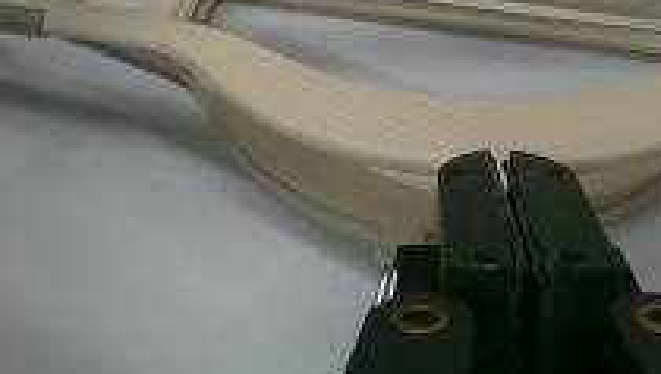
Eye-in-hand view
Input: Which is the far one, point (530, 240) or point (146, 133)?
Output: Point (146, 133)
Input: Report the depth value at point (498, 284).
Output: Approximately 6.9cm
Input: How far is point (105, 127) from point (498, 284)?
Output: Approximately 14.5cm
Input: Give me the depth of point (105, 127).
Output: Approximately 19.1cm
Input: Quick one: depth of point (564, 70)?
Output: Approximately 16.8cm
Input: Tell me how far into the scene point (111, 319) sits, measured from the camera.
Output: Approximately 16.4cm
